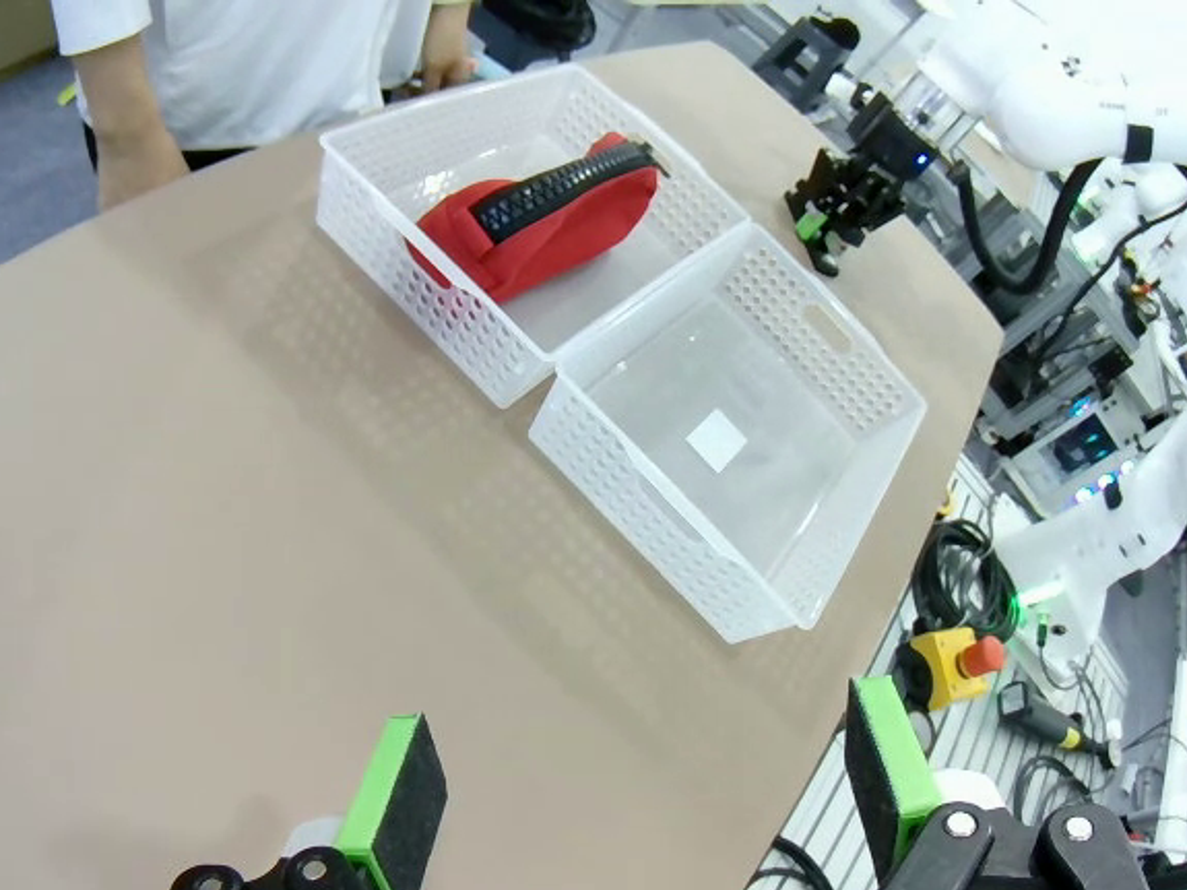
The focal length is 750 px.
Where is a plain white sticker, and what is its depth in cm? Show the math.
Location: (715, 438)
Opposite edges: (699, 423), (734, 458)
Apparent span = √((734 - 699)² + (458 - 423)²) = 49 px
True span ≈ 3.7 cm
Depth = focal length × true span / apparent span = 750 × 3.7 / 49 = 56.6 cm
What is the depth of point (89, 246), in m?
0.398
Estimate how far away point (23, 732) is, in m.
0.281
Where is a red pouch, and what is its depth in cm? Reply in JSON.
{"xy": [550, 236], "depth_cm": 45.7}
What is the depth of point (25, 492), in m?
0.326
